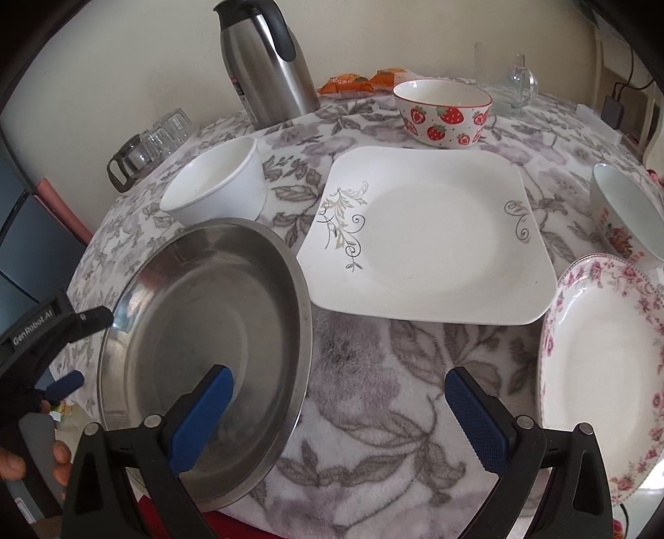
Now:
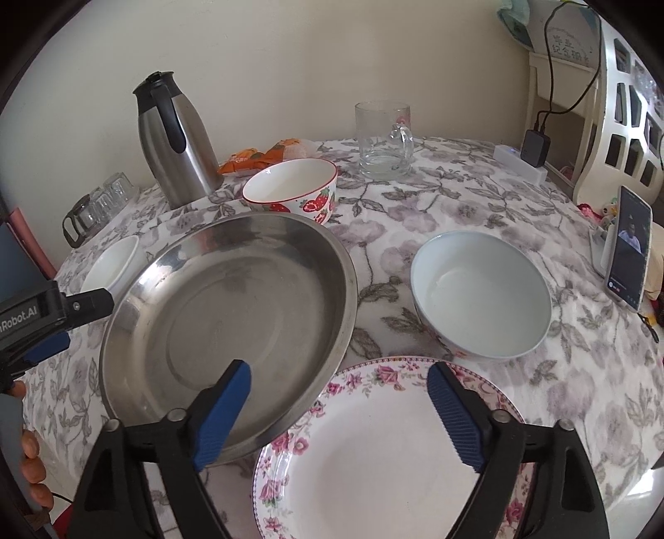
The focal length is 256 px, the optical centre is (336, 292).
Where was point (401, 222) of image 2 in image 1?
[539, 152]
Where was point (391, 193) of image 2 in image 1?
[519, 127]
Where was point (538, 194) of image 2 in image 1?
[619, 153]
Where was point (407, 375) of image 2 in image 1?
[605, 273]
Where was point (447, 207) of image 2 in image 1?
[566, 148]
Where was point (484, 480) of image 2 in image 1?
on the gripper
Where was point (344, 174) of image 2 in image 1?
hidden
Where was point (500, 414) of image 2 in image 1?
on the gripper
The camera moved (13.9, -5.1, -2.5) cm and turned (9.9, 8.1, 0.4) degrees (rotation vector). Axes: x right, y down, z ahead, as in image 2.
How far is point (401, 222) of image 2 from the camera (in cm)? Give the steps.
Same point in image 1: (539, 152)
Lens distortion: too large to triangulate
Depth by eye ~ 28.5 cm
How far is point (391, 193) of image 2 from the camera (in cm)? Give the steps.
Same point in image 1: (519, 127)
Lens distortion: too large to triangulate
Depth by eye ~ 31.8 cm
